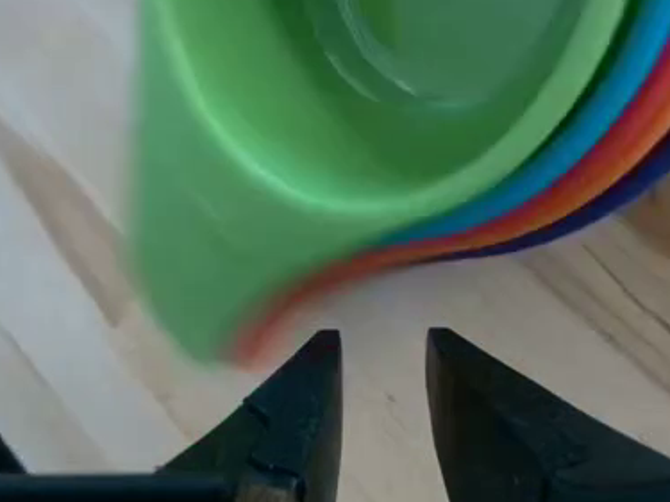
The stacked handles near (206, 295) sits 18 cm from the camera.
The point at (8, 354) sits 24 cm from the camera.
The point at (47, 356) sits 23 cm from the camera.
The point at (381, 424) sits 16 cm from the camera.
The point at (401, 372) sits 15 cm from the camera.
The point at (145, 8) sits 16 cm from the camera.
